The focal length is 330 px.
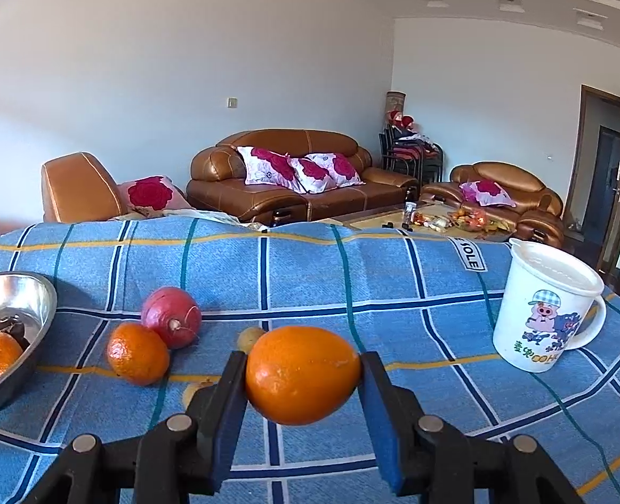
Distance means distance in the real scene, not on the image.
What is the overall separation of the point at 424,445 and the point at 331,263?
0.253m

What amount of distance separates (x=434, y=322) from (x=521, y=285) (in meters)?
0.098

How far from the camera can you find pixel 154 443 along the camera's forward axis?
0.059 meters

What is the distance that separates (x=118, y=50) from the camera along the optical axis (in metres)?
1.744

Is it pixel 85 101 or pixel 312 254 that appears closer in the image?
pixel 312 254

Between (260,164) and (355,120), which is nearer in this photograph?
(260,164)

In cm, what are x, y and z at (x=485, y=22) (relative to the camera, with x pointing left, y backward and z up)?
(-222.7, -295.1, 297.0)

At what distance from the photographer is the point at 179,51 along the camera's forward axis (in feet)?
6.875

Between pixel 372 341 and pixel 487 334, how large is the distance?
12.9 centimetres

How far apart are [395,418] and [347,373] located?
2.9 cm

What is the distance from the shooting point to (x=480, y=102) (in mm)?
3333

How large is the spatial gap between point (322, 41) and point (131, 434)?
3.794m

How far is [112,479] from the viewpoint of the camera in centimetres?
5.2

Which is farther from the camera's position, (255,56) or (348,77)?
(348,77)

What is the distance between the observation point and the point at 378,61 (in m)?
3.786

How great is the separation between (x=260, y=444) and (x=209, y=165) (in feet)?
8.012

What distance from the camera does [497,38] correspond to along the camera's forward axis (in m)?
2.928

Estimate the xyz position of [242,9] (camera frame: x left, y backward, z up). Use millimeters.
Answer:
(578, -2305, 2197)

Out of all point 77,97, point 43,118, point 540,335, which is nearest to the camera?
point 540,335

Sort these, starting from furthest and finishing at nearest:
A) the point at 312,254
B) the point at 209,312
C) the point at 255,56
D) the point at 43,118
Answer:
the point at 255,56 > the point at 43,118 > the point at 312,254 > the point at 209,312

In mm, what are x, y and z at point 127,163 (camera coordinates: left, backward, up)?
(1354, -2120, 687)

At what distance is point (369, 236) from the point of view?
34.3 centimetres

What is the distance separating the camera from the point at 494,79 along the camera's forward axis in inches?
123.47
